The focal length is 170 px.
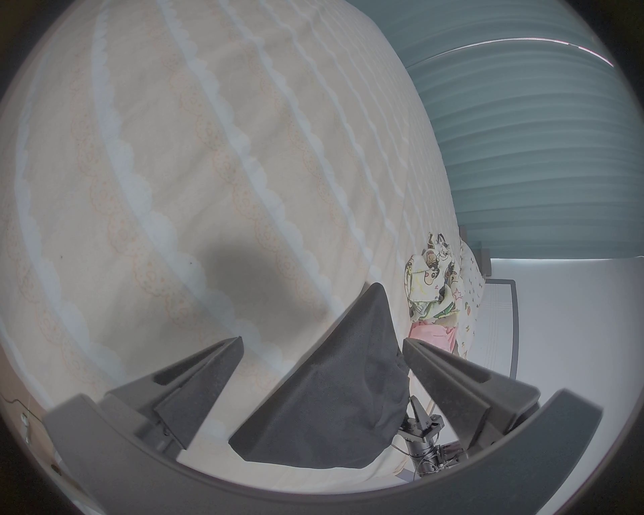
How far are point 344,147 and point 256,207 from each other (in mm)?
138

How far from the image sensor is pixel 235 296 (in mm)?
108

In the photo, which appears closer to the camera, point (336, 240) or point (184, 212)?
point (184, 212)

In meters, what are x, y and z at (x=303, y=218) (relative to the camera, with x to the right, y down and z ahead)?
(-0.015, -0.034, 0.147)

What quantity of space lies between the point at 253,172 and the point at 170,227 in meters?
0.069

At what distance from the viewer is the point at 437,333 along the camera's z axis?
0.973 feet

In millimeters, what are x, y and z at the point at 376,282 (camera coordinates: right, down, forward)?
(67, 30, 205)

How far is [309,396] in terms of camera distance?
5.19 inches

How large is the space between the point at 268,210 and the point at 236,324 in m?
0.085

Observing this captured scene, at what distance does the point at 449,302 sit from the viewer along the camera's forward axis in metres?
0.296

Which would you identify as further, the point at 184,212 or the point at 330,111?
the point at 330,111

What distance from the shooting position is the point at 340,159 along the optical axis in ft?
0.584

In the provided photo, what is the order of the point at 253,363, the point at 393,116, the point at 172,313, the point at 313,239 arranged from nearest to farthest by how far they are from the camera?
the point at 172,313, the point at 253,363, the point at 313,239, the point at 393,116

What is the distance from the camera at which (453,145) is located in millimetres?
935

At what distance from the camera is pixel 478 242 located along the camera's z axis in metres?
1.298

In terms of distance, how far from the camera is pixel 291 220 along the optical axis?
139 millimetres

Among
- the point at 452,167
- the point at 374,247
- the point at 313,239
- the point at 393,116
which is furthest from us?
the point at 452,167

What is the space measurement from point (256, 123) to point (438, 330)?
43.0 cm

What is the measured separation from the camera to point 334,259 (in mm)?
172

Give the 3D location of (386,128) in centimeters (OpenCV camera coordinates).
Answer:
(12.3, -24.3, 26.9)

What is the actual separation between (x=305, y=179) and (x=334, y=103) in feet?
0.427

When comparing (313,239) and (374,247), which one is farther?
(374,247)

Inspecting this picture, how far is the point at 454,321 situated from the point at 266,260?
385mm
